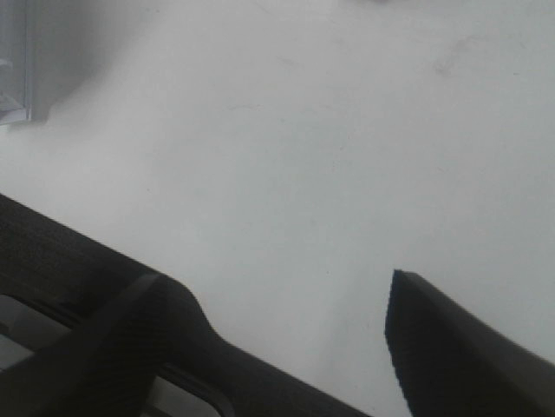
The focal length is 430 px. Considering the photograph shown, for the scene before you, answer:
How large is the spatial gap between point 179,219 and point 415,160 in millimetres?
215

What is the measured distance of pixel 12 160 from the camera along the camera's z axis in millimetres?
394

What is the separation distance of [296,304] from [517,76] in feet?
0.963

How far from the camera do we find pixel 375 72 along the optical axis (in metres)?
0.412

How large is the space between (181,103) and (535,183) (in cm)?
32.2

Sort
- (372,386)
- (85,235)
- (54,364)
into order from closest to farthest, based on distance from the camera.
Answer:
1. (54,364)
2. (372,386)
3. (85,235)

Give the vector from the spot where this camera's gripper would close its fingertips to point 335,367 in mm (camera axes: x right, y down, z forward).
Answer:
(45, 107, 220)

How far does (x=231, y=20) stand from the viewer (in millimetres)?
430

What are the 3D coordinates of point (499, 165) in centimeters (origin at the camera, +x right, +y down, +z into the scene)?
(19.5, -2.2, 38.3)

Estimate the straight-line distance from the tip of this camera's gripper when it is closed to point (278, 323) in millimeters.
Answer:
242

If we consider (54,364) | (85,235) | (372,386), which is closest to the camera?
(54,364)

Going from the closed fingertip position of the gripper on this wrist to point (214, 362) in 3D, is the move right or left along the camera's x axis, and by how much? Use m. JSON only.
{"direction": "left", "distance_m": 0.050}

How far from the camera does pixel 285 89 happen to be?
40.8 centimetres

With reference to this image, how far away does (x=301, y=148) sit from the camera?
0.391 metres

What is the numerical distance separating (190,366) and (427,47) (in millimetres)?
356

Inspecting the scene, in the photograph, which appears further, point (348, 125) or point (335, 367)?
point (348, 125)

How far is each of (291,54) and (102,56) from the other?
18.2cm

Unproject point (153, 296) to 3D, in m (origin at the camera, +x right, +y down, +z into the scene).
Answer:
(-0.030, 0.025, 0.105)

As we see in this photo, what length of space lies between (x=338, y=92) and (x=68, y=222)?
26.9 cm

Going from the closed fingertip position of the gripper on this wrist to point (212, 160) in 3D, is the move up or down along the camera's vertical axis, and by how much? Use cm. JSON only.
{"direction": "up", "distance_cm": 5.9}

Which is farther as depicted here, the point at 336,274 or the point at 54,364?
the point at 336,274

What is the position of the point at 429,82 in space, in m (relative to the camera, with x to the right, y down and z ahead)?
(0.142, -0.101, 0.407)

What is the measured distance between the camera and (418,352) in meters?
0.101

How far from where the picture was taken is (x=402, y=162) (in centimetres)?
38.5

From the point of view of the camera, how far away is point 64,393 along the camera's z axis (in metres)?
0.065

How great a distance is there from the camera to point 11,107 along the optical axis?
0.407 meters

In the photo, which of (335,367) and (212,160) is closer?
(335,367)
